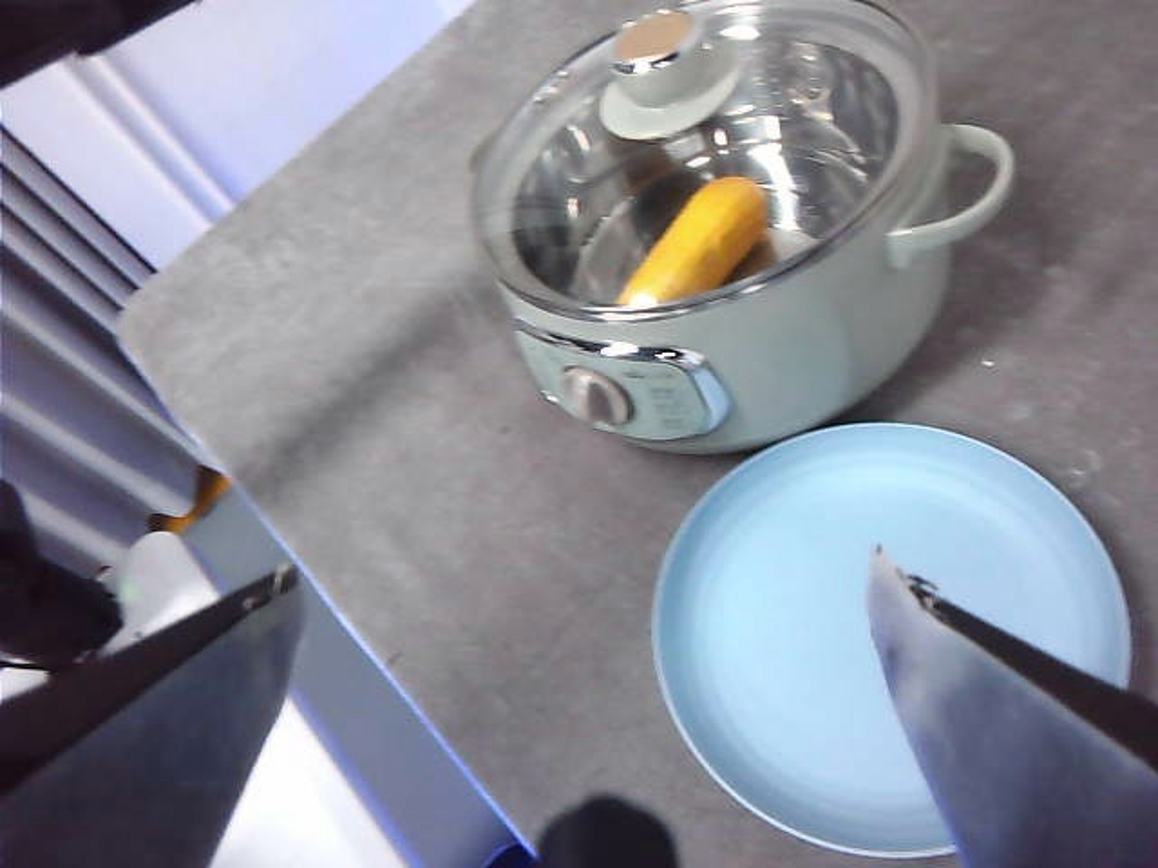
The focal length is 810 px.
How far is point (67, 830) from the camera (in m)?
0.078
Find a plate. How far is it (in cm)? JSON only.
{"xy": [766, 659], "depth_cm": 39.0}
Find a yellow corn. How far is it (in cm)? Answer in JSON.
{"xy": [721, 221], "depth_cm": 45.5}
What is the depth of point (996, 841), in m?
0.101
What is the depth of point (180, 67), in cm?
123.4
